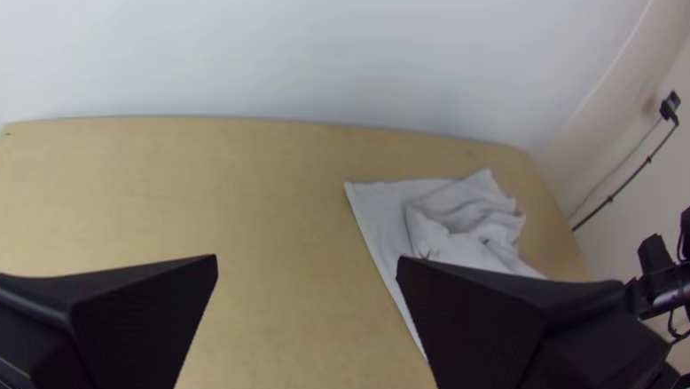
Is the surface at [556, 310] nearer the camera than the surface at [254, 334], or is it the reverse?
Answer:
the surface at [556, 310]
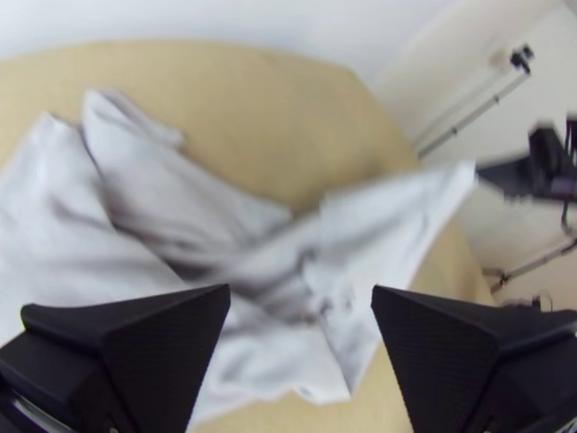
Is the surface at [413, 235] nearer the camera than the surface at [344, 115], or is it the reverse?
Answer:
the surface at [413, 235]
